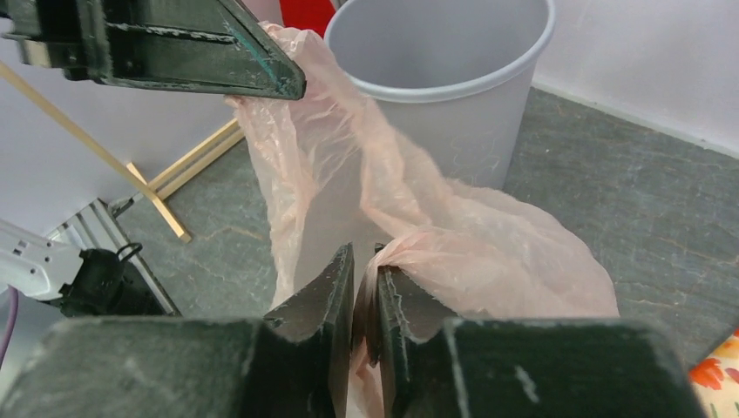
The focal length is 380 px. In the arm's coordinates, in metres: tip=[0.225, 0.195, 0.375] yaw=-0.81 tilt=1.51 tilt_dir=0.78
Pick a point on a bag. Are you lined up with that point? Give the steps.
Bag: pixel (355, 187)
Spot straight below the gripper: (428, 402)
Offset right in the picture ~ -0.009 m
Offset up in the picture ~ 0.049 m
Picture right, in the arm's axes = (cos(yaw), sin(yaw)) = (cos(-0.81), sin(-0.81)) = (0.689, -0.724)
Picture up, in the arm's axes = (-sin(yaw), cos(yaw)) = (0.724, 0.689)
Move = offset right * picture right + offset up * picture up = -0.009 * (0.689, -0.724) + 0.049 * (0.724, 0.689) = (0.029, 0.040) m
Goal = tip + move = (0.225, 0.195) + (0.029, 0.040) = (0.254, 0.235) m
Length of the move = sqrt(0.029**2 + 0.040**2) = 0.049 m
Lined up (within 0.02 m)? 0.049 >= 0.02, so no
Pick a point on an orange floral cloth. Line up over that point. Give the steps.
Orange floral cloth: pixel (715, 374)
Spot straight below the gripper: (428, 402)
Offset right in the picture ~ 0.287 m
Offset up in the picture ~ 0.013 m
Picture right, in the arm's axes = (cos(yaw), sin(yaw)) = (cos(-0.81), sin(-0.81)) = (0.689, -0.724)
Picture up, in the arm's axes = (-sin(yaw), cos(yaw)) = (0.724, 0.689)
Move = offset right * picture right + offset up * picture up = 0.287 * (0.689, -0.724) + 0.013 * (0.724, 0.689) = (0.207, -0.199) m
Goal = tip + move = (0.225, 0.195) + (0.207, -0.199) = (0.432, -0.004) m
Length of the move = sqrt(0.207**2 + (-0.199)**2) = 0.287 m
Lined up to begin with (within 0.02 m)? 0.287 >= 0.02, so no
